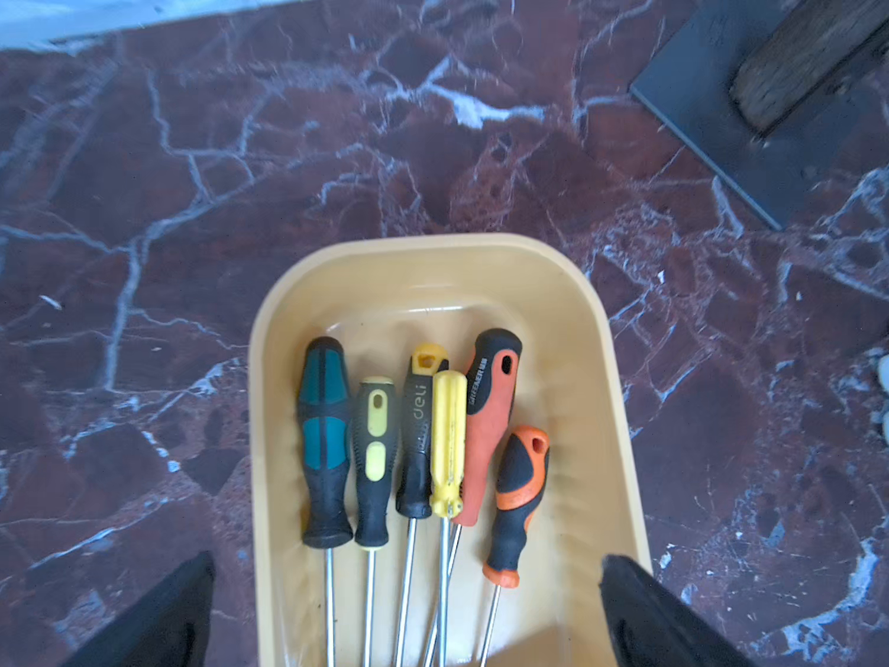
**Question:** With respect to the gripper, is the storage box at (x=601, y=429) located on the left or on the right?
**Answer:** Right, as far as I can tell.

**Question:** Estimate the left/right move needed to align the gripper with the screwdrivers.
**Answer:** Maybe 0.7cm to the right.

**Question:** How far away does the storage box sit from the point where this was shot?
**Answer:** Roughly 19.1cm.

**Question:** How far past the fingertips, in the pointing direction, is the screwdrivers?
**Answer:** The screwdrivers are 10.2cm ahead.

